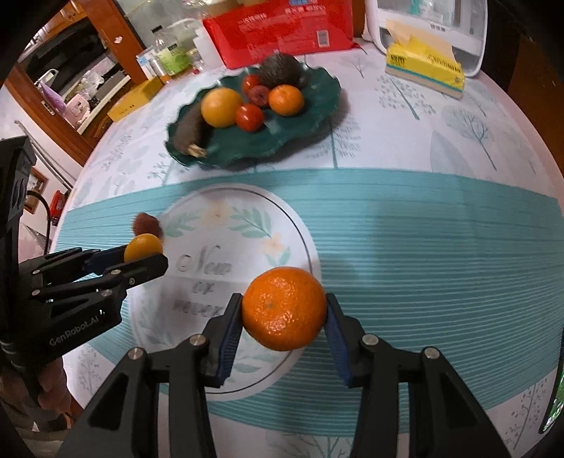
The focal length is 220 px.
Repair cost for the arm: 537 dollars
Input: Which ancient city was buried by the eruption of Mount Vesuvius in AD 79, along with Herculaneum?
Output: Pompeii
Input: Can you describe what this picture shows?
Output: A black gripper holds an orange fruit above a round white mat on a table, with a second gripper on the left and a green dish of produce behind.
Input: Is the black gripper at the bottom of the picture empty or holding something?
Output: Holding something
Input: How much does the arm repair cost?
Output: The arm repair costs 537 dollars.
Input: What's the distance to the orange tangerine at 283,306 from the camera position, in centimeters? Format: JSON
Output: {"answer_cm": 10.1}
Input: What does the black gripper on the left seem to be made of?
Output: It seems to be made of black plastic.
